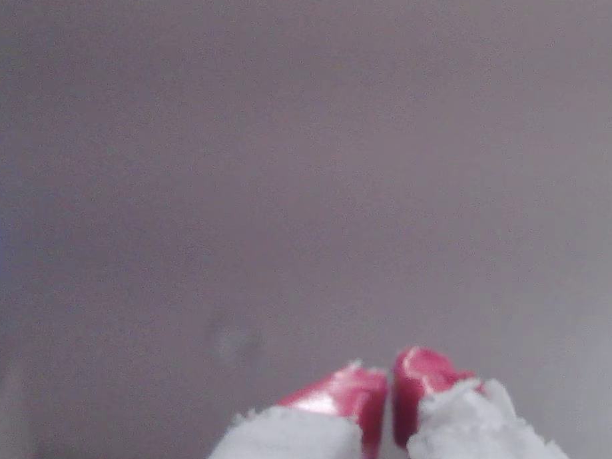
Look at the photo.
Find the depth of the surface at (500, 35).
Answer:
870 millimeters
Next, the distance between the surface at (383, 130) and the surface at (216, 77).
Answer:
203 millimeters
How far off is the surface at (302, 38) from the surface at (110, 248)?
Answer:
395 millimeters
Compute the depth of the surface at (110, 248) in camera coordinates.
Answer:
1079 millimeters
how far away is the surface at (381, 151) from the camera in this shot
Answer:
967 millimeters
From this vantage point, how far off is the surface at (216, 77)?
Answer:
933 millimeters
Roughly how far is the surface at (109, 80) from the surface at (500, 35) in the actual scene?
Answer:
455 millimeters
I'd like the distance from the camera to the surface at (109, 80).
Answer:
943 millimeters
